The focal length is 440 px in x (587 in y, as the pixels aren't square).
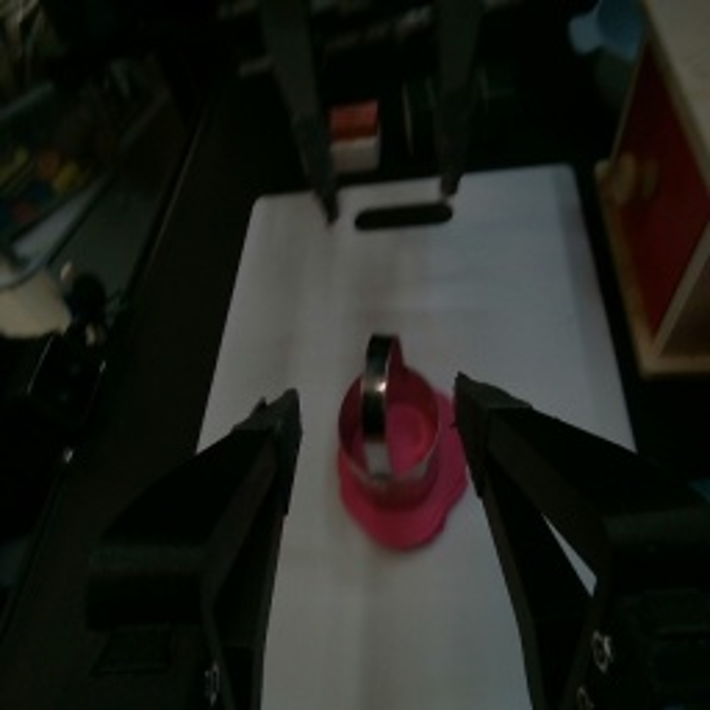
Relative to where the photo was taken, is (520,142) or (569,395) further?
(520,142)

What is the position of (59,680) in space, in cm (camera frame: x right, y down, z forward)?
(-17.3, 14.3, 25.2)

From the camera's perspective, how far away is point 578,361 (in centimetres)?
27.6

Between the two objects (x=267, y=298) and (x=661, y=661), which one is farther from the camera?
(x=267, y=298)

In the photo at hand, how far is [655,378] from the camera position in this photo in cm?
26.2

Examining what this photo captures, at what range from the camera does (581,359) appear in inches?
10.91

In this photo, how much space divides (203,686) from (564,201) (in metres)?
0.353

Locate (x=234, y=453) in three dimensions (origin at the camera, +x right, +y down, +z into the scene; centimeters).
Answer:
(-2.8, 1.7, 10.0)

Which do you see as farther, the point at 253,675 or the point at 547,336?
the point at 547,336

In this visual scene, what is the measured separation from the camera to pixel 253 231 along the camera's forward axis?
1.285ft

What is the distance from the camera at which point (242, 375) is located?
32.4 cm

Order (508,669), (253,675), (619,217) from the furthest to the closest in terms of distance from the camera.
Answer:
(619,217) > (508,669) > (253,675)

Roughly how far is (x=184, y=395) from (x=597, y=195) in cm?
33.7

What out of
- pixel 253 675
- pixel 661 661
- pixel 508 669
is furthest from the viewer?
pixel 508 669

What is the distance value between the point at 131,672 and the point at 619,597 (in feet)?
0.257

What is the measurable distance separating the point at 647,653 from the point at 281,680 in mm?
209

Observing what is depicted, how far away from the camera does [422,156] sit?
39.0 centimetres

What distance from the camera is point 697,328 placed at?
24.1 centimetres

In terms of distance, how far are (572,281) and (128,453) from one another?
331mm

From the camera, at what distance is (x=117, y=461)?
0.311 meters

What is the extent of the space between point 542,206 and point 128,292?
355 millimetres

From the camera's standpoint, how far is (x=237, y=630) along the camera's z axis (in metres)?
0.101

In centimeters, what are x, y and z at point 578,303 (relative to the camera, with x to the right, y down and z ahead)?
(15.3, -2.6, 29.5)
